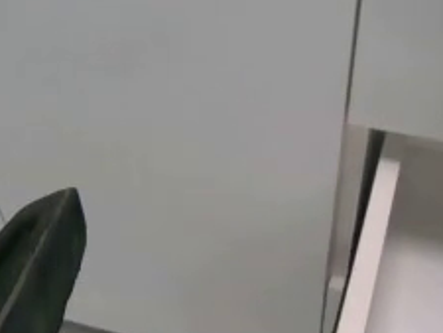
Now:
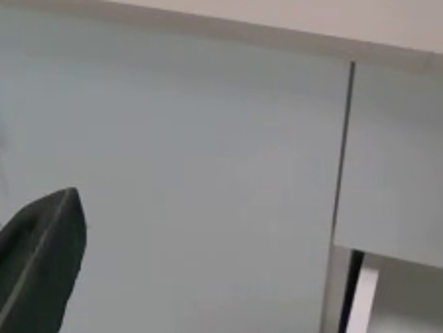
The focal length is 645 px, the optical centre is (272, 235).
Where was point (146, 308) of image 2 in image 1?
[130, 234]
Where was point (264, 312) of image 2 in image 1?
[266, 230]
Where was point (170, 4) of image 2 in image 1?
out of view
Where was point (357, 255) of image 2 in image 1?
[376, 139]
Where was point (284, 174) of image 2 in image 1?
[289, 23]
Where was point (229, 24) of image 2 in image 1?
out of view
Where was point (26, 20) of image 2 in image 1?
out of view
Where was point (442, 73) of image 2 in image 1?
out of view
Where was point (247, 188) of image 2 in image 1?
[244, 48]
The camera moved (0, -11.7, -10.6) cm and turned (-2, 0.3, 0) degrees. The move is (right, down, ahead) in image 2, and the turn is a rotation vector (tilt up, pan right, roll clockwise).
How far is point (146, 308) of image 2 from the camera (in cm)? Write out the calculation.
Same point in image 1: (130, 234)
Lens distortion: small
With the camera's turn undone = (130, 234) rotated by (2, -0.3, 0) degrees = (126, 211)
Shift in y = 211 - 308 = -97 px
Pixels from centre = 211 - 235 = -24 px
Depth = (focal length · move down - pixels from centre · move ahead) / shift = (645 · (-11.7) - (-24) · (-10.6)) / (-97) = (-7546.5 - 254.4) / (-97) = -7800.9 / (-97) = 80.4 cm
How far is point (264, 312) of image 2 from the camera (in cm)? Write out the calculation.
Same point in image 1: (266, 230)
Lens distortion: small
With the camera's turn undone = (266, 230) rotated by (2, -0.3, 0) degrees = (263, 207)
Shift in y = 207 - 312 = -105 px
Pixels from centre = 207 - 235 = -28 px
Depth = (focal length · move down - pixels from centre · move ahead) / shift = (645 · (-11.7) - (-28) · (-10.6)) / (-105) = (-7546.5 - 296.8) / (-105) = -7843.3 / (-105) = 74.7 cm
